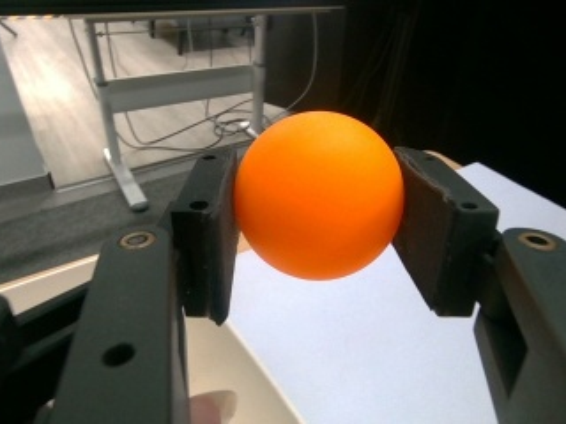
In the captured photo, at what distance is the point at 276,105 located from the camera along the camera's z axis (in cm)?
229.5

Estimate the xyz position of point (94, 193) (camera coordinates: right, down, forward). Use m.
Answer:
(-0.824, -0.081, 1.690)

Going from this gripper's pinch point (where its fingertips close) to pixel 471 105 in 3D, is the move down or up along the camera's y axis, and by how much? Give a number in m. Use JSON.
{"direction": "up", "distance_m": 0.403}

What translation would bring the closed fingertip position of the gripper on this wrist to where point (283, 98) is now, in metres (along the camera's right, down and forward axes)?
(-0.001, -0.665, 2.146)

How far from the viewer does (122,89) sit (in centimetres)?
166.8

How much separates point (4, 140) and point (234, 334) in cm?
170.6

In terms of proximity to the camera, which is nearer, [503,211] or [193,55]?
[503,211]

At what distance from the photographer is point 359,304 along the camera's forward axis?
410 millimetres

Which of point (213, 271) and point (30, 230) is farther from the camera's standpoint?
point (30, 230)

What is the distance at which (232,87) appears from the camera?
6.565 ft

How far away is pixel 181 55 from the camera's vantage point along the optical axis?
3.457 m

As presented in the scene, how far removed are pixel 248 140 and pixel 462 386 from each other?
6.609 feet

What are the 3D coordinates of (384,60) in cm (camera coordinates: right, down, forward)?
(45.3, -67.2, 169.3)

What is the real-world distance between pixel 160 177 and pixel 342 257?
1854 millimetres

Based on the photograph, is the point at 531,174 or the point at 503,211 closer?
the point at 503,211

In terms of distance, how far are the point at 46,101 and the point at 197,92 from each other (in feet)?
4.052

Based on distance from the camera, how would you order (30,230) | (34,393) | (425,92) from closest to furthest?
(34,393) → (30,230) → (425,92)

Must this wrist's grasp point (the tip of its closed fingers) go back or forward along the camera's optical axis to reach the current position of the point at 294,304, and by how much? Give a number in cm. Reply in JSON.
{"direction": "forward", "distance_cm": 29.6}

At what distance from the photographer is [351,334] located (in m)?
0.378

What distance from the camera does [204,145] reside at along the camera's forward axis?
2146 millimetres

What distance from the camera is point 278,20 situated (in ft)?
6.692

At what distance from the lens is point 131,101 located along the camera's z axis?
1721mm

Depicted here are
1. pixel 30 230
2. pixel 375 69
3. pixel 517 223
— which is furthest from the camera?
pixel 375 69

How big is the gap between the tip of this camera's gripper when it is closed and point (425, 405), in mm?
300

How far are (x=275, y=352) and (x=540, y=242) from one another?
31.2 cm

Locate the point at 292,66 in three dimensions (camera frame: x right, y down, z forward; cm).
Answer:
(5.4, -80.1, 210.2)

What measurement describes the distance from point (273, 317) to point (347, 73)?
1.714 metres
